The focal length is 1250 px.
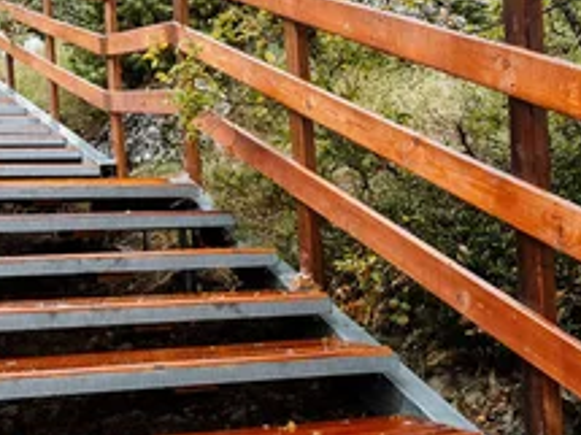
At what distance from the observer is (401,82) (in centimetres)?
793

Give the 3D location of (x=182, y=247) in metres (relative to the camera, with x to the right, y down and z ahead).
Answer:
(-0.42, 0.12, 5.04)

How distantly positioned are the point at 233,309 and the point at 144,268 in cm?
53

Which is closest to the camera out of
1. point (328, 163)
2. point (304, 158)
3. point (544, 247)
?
point (544, 247)

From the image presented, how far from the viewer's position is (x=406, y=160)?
334 cm

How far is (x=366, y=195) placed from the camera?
5.63 metres

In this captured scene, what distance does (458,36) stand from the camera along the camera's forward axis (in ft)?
10.1

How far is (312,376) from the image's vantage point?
347 centimetres

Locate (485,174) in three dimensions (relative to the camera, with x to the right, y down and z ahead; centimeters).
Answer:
(46, -11, 298)

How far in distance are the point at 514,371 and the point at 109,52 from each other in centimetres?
266

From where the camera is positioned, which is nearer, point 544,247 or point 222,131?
point 544,247

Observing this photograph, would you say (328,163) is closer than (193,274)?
No

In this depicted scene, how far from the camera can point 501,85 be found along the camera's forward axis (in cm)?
293

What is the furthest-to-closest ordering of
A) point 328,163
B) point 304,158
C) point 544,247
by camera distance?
point 328,163 → point 304,158 → point 544,247

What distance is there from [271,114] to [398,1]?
1.85 meters

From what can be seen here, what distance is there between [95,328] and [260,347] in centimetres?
66

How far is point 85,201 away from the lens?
538cm

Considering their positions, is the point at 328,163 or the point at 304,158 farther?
the point at 328,163

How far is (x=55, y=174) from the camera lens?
621cm

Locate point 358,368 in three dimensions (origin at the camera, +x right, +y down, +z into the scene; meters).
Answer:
(0.19, 0.42, 3.45)

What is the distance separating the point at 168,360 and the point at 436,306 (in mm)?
1627

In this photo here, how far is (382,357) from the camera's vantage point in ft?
11.4

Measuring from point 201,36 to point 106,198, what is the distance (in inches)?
30.3
